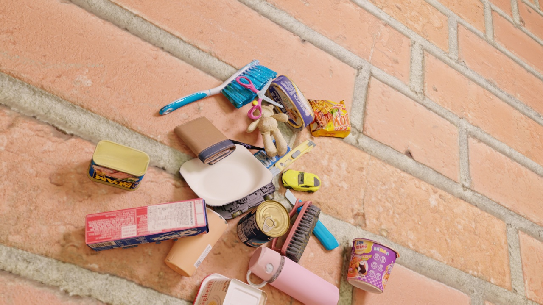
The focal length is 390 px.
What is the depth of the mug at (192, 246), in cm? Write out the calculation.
Edge pixels: (217, 213), (175, 271)
True span across the view ~ 14.0 cm
Apparent span = sqrt((217 - 175)**2 + (271 - 213)**2) = 72 px
Distance from the camera = focal length * true span / apparent span = 390 * 14.0 / 72 = 75.8 cm
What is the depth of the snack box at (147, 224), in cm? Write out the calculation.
Edge pixels: (85, 233), (206, 215)
True span across the view ~ 22.0 cm
Apparent span = sqrt((206 - 85)**2 + (233 - 215)**2) = 122 px
Distance from the camera = focal length * true span / apparent span = 390 * 22.0 / 122 = 70.3 cm
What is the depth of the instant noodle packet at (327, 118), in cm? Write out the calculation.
Edge pixels: (309, 125), (350, 125)
True span across the view ~ 11.4 cm
Apparent span = 350 - 309 = 41 px
Distance from the camera = focal length * true span / apparent span = 390 * 11.4 / 41 = 108.4 cm
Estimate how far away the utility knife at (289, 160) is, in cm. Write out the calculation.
Edge pixels: (271, 172), (313, 141)
True span across the view ~ 13.0 cm
Apparent span = sqrt((313 - 271)**2 + (172 - 141)**2) = 52 px
Distance from the camera = focal length * true span / apparent span = 390 * 13.0 / 52 = 97.5 cm
